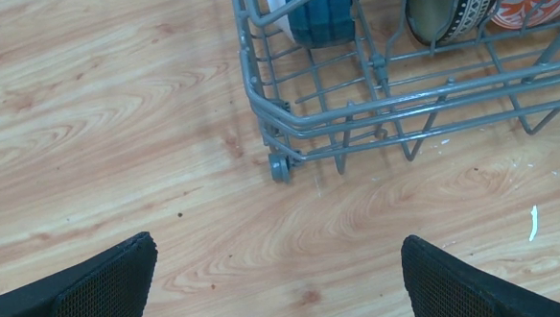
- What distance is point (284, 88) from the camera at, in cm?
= 44.9
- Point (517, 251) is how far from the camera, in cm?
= 35.4
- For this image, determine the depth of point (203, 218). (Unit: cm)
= 39.7
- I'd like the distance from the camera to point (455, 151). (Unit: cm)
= 39.9
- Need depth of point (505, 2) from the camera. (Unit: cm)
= 37.2
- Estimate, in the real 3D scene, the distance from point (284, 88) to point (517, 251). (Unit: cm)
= 27.2
